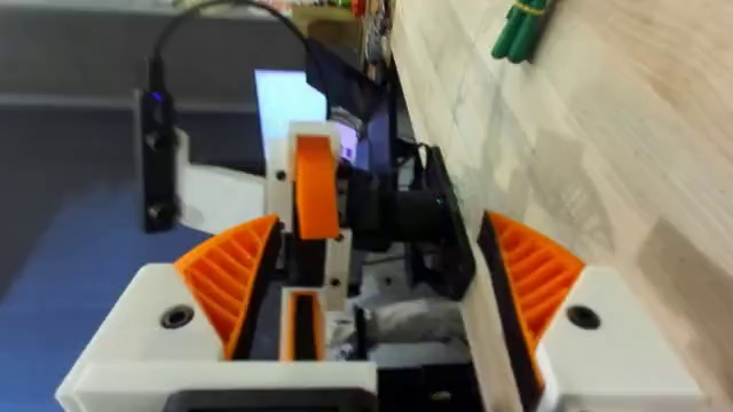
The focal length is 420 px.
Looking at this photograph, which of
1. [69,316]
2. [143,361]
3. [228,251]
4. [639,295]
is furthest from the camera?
[69,316]

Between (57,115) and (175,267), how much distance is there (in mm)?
3265

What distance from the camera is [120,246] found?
2.241 m

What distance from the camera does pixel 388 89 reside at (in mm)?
859

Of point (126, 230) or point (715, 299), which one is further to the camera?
point (126, 230)

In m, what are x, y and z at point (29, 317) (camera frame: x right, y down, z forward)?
(-1.636, 0.563, 1.999)

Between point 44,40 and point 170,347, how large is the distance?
330.9 centimetres

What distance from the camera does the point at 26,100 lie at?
107.42 inches

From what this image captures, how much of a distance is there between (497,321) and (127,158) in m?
2.742

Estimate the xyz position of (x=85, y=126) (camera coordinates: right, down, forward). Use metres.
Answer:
(-1.826, -0.472, 2.669)

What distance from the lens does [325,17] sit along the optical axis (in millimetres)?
2009

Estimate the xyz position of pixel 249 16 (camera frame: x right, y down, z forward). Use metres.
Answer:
(-0.763, -1.149, 2.614)

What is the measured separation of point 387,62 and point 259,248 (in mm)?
1265

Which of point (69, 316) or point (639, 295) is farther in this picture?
point (69, 316)

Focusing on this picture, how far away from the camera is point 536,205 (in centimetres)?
31.0

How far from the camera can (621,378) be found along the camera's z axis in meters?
0.081

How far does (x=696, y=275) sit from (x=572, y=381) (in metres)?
0.145

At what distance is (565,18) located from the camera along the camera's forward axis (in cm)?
27.5

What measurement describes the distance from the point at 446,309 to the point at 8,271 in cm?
218.3

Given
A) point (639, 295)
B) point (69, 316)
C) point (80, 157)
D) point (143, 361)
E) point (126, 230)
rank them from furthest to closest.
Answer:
point (80, 157), point (126, 230), point (69, 316), point (639, 295), point (143, 361)

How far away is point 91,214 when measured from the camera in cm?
233.1

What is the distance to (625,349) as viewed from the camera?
0.086 meters

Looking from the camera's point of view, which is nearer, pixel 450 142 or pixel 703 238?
pixel 703 238
